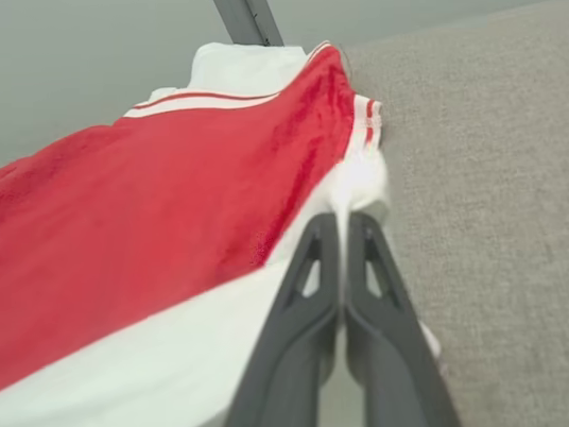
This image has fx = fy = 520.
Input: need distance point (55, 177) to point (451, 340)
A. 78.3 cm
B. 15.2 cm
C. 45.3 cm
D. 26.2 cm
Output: D.
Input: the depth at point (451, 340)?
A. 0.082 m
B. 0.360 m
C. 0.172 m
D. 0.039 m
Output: C.
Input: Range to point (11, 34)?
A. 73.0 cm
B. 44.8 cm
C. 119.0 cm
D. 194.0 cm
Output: A.
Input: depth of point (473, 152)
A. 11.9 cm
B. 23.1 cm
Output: B.
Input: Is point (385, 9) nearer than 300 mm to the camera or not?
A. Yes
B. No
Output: B.
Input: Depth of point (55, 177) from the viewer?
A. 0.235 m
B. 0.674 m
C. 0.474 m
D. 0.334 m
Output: D.
